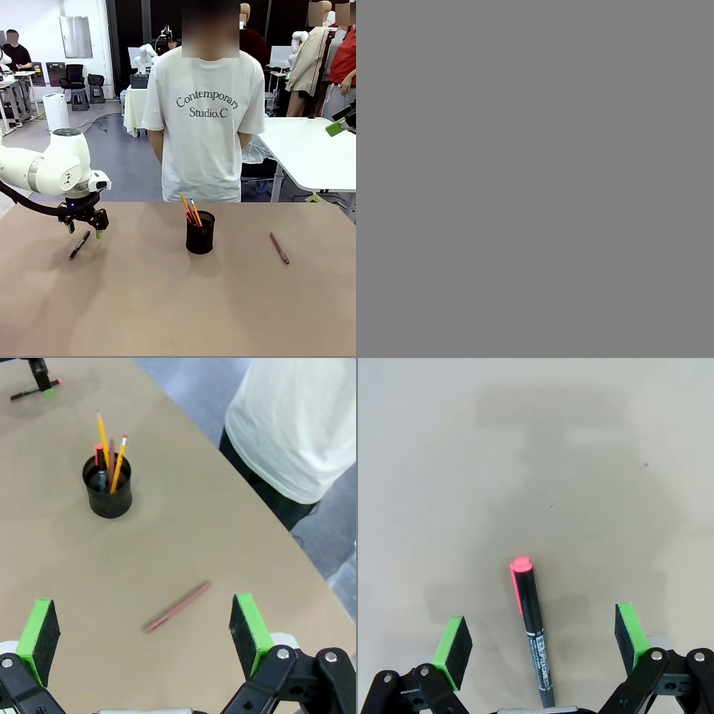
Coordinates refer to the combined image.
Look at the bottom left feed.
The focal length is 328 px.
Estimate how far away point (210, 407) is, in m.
1.962
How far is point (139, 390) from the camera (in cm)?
74.9
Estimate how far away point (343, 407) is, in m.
0.493
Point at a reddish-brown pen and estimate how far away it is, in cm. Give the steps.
Position in the image: (176, 608)
Endpoints: (145, 632), (209, 582)
Span in pixels = sqrt((209 - 145)^2 + (632 - 582)^2) = 81 px
Actual span: about 13.9 cm
Depth = focal length * actual span / span in pixels = 328 * 13.9 / 81 = 56.3 cm
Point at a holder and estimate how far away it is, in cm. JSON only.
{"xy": [108, 487], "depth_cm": 58.6}
